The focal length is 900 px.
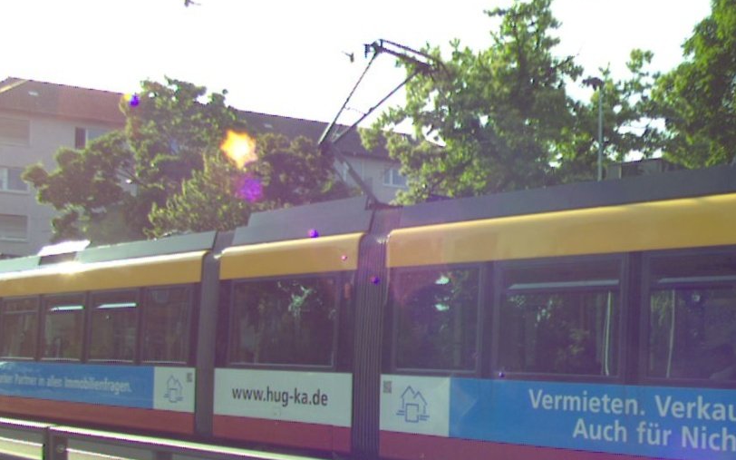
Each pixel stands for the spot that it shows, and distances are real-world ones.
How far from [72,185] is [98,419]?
23.3 m

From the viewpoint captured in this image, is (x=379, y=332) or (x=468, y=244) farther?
(x=379, y=332)

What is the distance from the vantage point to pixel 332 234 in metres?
11.9

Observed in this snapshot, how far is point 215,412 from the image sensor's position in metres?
13.1

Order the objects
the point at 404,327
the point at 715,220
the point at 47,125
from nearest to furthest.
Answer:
the point at 715,220 → the point at 404,327 → the point at 47,125

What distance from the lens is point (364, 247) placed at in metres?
11.3

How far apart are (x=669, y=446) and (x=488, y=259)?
9.32 feet

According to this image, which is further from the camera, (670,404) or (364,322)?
(364,322)

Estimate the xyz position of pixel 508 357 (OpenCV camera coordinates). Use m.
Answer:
(1.50, 1.31, 9.49)

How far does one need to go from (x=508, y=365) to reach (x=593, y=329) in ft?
8.51

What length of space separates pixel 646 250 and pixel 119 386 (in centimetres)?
972

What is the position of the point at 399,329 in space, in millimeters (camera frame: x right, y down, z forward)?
(375, 1142, 10597)

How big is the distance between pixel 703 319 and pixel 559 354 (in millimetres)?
1918

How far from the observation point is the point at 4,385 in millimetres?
18206

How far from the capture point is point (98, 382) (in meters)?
15.5

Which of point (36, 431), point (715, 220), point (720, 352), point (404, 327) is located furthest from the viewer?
point (36, 431)

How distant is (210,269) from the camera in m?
13.6

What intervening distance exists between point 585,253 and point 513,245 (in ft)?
2.96

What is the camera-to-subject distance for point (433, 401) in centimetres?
1010

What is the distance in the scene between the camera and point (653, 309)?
827 cm

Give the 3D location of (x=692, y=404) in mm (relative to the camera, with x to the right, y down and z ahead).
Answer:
(2941, 1528, 7905)

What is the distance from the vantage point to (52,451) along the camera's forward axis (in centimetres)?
1413

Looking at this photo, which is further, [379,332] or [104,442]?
[104,442]
